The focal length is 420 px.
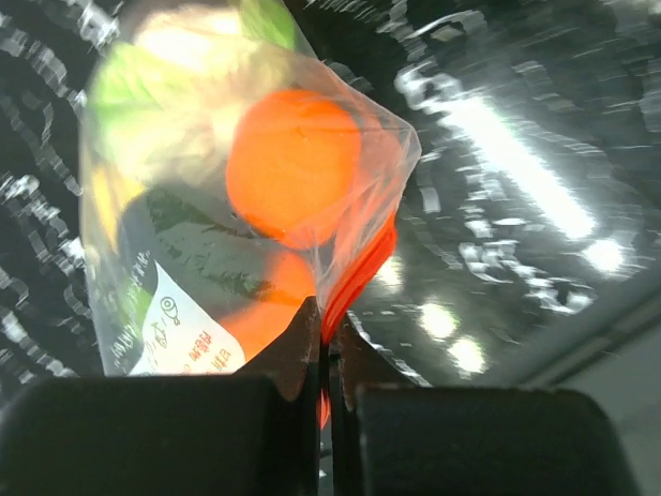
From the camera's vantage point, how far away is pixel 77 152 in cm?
34.5

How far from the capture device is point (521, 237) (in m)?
0.292

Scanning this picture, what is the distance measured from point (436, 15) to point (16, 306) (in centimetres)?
44.5

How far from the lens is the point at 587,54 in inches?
10.13

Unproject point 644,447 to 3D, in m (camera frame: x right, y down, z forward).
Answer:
(0.237, 0.150, 0.309)

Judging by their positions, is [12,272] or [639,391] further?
[12,272]

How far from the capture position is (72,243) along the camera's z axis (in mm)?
369

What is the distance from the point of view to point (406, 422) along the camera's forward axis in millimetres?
33

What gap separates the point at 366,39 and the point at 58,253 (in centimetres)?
32.0

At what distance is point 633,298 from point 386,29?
0.826ft

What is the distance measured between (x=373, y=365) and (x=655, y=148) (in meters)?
0.279

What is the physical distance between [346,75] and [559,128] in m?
0.146

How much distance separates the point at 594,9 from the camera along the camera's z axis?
251mm

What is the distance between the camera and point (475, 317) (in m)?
0.313

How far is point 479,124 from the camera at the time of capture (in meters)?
0.280

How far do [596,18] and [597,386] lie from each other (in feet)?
0.824

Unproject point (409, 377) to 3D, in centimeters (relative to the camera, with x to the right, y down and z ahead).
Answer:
(6.4, 10.5, 33.5)

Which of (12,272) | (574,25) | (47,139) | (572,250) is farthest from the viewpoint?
(12,272)

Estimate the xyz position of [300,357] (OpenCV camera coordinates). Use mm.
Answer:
(-6, 23, 90)

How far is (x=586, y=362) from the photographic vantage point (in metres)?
0.304

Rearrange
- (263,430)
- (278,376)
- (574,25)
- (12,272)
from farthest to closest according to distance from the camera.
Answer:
(12,272) → (574,25) → (278,376) → (263,430)

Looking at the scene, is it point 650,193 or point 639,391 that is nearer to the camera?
point 650,193

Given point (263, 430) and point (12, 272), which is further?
point (12, 272)
